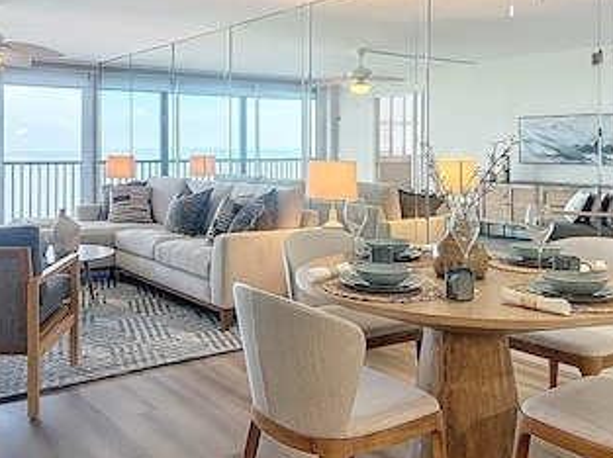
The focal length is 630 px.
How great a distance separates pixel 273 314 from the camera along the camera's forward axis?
1.77m

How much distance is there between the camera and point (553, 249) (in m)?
2.76

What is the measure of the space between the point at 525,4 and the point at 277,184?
2343 millimetres

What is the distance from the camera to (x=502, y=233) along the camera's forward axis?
170 inches

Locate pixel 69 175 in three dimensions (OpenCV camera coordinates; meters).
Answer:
(-3.33, -0.76, 8.51)

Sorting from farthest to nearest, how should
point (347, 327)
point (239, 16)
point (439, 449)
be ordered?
point (239, 16) > point (439, 449) > point (347, 327)

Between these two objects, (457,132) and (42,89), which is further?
(42,89)

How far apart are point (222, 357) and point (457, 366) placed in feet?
6.07

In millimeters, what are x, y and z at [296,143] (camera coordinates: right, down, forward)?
(-118, -930, 6714)

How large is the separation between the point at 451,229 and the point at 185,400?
161cm

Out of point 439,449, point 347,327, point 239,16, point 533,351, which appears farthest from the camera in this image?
point 239,16

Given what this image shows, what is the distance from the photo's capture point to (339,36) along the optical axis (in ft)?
19.0

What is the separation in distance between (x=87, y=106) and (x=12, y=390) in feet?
20.1

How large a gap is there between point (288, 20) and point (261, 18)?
26cm

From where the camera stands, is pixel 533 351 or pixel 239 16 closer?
pixel 533 351

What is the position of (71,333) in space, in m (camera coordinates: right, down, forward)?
(-1.30, 0.57, 3.45)

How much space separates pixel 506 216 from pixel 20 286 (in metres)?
3.07

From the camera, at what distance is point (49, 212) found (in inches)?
335

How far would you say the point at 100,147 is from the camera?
8.60m

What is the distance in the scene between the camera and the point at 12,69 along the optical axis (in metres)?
7.66

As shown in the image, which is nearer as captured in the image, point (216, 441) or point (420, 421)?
point (420, 421)

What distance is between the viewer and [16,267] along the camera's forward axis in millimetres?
2773

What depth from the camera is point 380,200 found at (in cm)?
493
